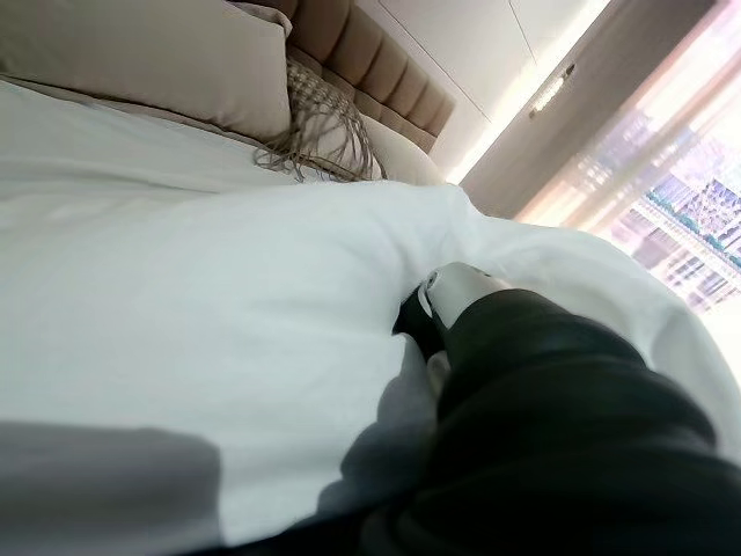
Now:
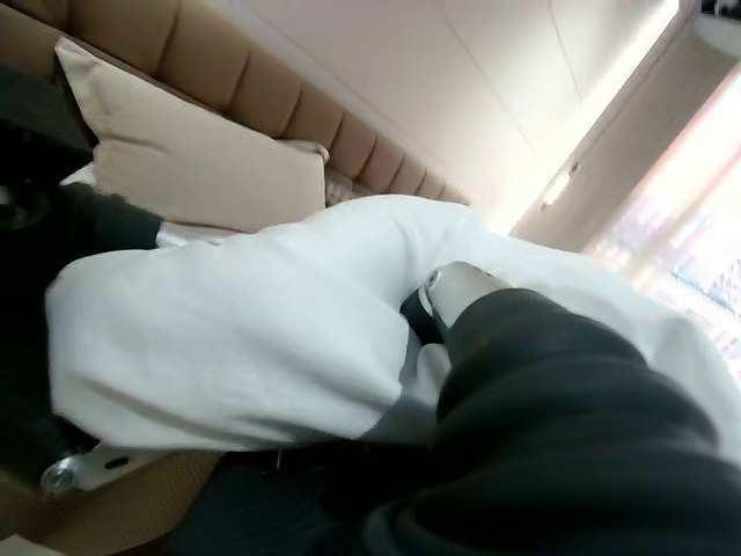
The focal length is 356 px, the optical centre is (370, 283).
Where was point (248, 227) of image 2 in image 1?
[193, 111]
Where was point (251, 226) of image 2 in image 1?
[198, 110]
